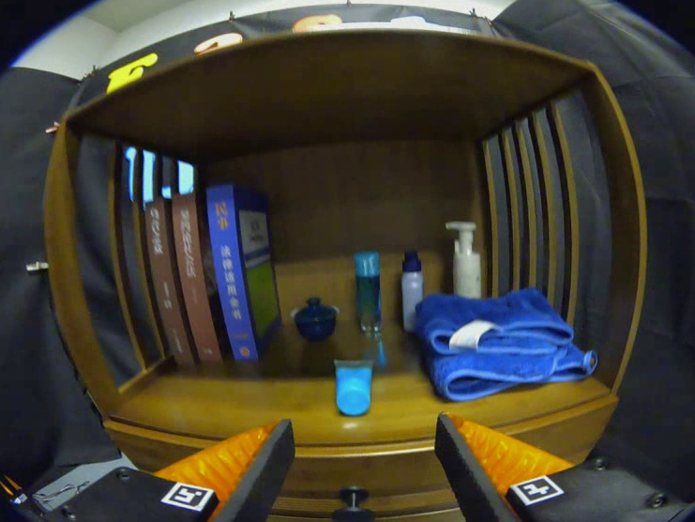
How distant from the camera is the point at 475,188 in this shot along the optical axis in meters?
0.581

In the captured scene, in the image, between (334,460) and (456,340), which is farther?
(456,340)

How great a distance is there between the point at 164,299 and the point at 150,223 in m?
0.133

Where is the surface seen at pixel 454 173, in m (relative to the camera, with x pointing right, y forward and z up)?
(0.214, 0.581, 0.211)

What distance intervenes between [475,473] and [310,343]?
420mm

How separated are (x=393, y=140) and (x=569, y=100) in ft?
2.392

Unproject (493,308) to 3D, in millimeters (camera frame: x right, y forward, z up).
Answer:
(198, 378, -70)

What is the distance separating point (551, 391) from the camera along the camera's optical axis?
25.2cm

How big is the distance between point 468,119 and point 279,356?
547mm

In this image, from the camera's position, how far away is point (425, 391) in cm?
30.6

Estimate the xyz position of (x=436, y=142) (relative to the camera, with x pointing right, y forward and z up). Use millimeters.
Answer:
(177, 572, 285)

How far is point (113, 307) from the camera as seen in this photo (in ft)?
3.184

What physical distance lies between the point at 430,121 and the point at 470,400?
496mm

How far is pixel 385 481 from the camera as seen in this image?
207mm

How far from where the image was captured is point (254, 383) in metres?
0.351

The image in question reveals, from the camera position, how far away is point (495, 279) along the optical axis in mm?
552

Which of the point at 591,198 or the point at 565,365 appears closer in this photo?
the point at 565,365

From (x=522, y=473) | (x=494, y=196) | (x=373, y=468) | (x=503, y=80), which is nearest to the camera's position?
(x=522, y=473)

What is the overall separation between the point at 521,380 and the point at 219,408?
341mm

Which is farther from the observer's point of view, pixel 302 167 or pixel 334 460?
pixel 302 167

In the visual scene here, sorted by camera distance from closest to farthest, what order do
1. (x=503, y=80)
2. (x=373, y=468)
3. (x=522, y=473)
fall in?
(x=522, y=473) < (x=373, y=468) < (x=503, y=80)

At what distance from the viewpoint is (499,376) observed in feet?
0.882

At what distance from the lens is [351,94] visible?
0.373 meters
